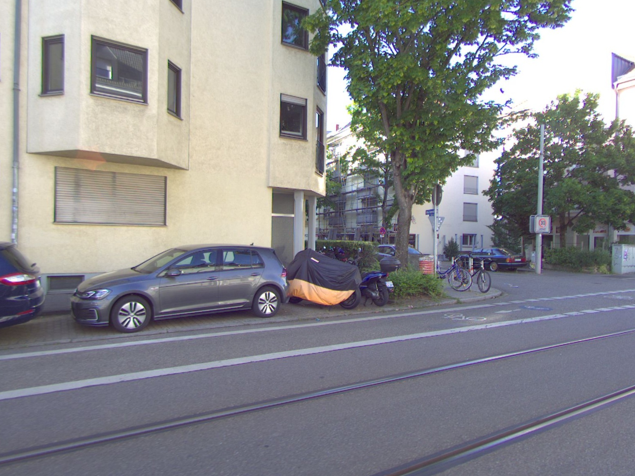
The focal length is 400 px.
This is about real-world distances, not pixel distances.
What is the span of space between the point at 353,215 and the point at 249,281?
1555 inches

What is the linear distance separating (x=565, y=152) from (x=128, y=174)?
84.9 ft

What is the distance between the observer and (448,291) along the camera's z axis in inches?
465

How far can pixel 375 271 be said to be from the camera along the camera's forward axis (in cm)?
982

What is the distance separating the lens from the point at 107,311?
664 centimetres

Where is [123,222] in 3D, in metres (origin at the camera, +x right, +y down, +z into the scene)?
(-4.94, -0.39, 10.08)

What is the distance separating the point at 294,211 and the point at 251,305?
5.22 meters

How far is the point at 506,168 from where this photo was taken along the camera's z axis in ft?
94.5

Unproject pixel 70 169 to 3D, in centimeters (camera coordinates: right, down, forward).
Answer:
(-594, -158, 950)

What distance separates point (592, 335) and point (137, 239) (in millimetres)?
9953

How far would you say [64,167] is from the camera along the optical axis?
370 inches

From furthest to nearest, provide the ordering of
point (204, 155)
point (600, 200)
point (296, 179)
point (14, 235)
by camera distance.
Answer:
1. point (600, 200)
2. point (296, 179)
3. point (204, 155)
4. point (14, 235)

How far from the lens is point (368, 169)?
37.9 meters

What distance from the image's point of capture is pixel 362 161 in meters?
37.2

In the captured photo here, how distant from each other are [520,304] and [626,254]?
757 inches

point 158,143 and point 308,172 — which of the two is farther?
point 308,172

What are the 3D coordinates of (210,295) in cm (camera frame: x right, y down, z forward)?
(-204, 104, 758)

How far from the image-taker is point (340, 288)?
9121 mm

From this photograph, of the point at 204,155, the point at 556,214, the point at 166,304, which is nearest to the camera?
the point at 166,304

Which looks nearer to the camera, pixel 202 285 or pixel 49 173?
pixel 202 285

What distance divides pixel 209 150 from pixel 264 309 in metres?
5.18

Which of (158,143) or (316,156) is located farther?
(316,156)

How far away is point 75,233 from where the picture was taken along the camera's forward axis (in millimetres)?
9524
